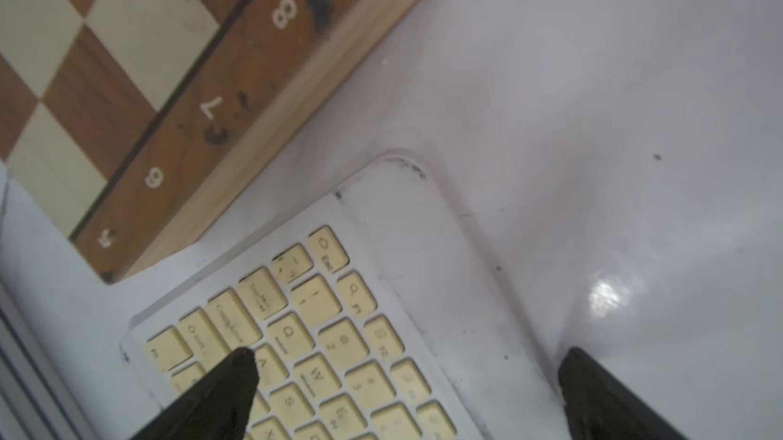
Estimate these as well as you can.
**Question:** Which way to the chessboard at (113, 67) from the tool tip, left or right?
**Answer:** left

**Question:** Are you pointing at the yellow keypad at (346, 358) closely enough that the miss is under 1 cm? Return a boolean.
**Answer:** false

**Question:** Operator here: in the gripper camera, should I jog up or down to aim at the chessboard at (113, 67)?
**Answer:** up

